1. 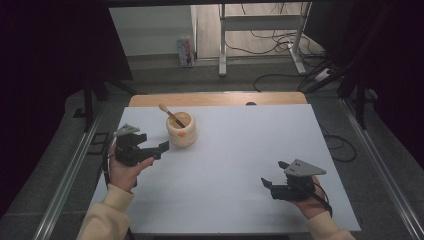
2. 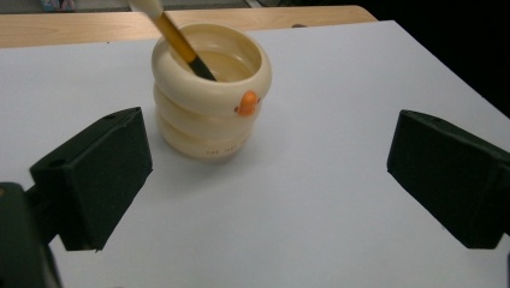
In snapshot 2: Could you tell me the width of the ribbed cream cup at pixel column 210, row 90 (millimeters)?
94
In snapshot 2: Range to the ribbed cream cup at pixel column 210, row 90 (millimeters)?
192
